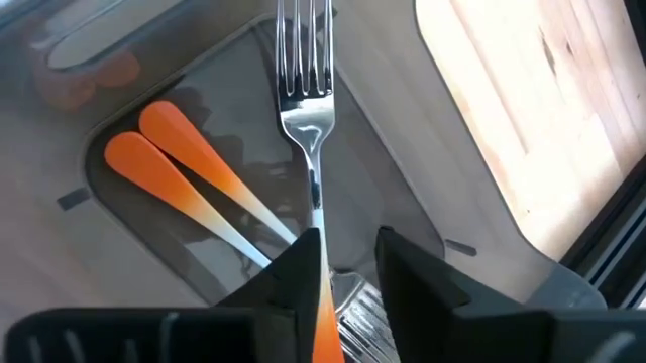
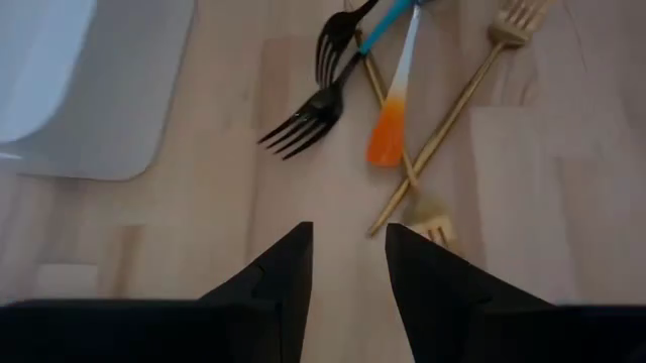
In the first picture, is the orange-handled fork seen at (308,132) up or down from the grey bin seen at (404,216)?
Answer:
up
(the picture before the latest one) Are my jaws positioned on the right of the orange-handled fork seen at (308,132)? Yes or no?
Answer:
yes
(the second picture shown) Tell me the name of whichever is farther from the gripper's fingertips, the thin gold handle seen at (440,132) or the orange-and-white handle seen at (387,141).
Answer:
the thin gold handle
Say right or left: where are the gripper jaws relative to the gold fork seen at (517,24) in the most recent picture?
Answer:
left
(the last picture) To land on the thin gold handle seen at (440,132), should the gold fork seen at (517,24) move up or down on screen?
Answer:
down
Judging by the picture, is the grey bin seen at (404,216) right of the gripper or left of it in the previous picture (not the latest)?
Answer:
right
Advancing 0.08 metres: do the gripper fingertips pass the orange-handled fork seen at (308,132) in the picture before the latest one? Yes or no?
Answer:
yes
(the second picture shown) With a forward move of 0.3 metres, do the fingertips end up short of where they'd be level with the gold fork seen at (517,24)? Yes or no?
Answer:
no
